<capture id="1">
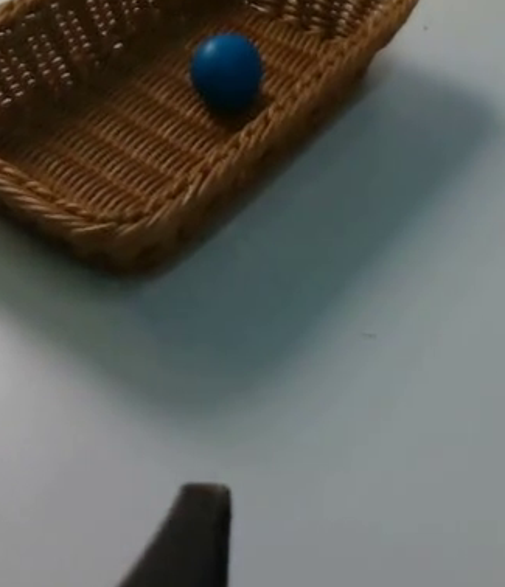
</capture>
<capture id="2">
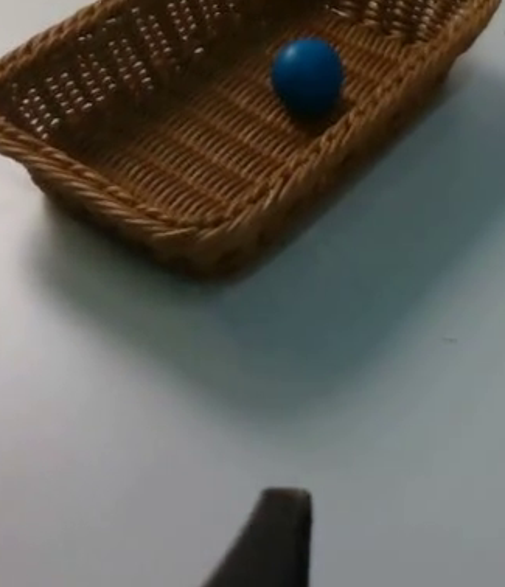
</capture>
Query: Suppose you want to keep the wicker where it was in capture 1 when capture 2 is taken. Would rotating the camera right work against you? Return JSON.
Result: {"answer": "no"}
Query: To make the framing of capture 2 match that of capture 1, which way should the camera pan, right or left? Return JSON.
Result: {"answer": "right"}
